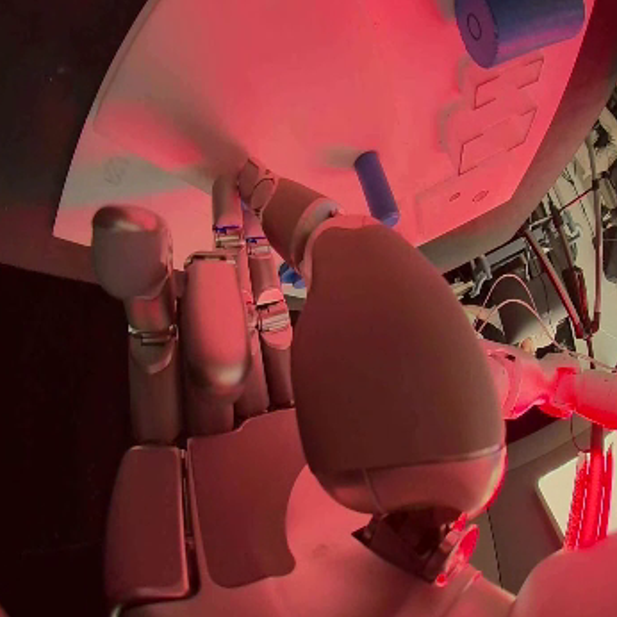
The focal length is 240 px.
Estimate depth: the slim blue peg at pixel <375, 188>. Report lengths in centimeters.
From where the picture was taken, the slim blue peg at pixel <375, 188> is about 12.7 centimeters away.
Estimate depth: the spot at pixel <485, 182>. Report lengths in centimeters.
From where the picture was taken, the spot at pixel <485, 182> is about 21.2 centimeters away.
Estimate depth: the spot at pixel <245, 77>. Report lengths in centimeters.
From where the picture was taken, the spot at pixel <245, 77> is about 8.1 centimeters away.
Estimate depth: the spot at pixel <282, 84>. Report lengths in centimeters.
From where the picture was taken, the spot at pixel <282, 84> is about 8.9 centimeters away.
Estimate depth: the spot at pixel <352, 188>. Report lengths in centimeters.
From where the picture was taken, the spot at pixel <352, 188> is about 17.3 centimeters away.
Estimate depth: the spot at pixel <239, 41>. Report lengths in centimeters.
From where the picture was taken, the spot at pixel <239, 41> is about 6.7 centimeters away.
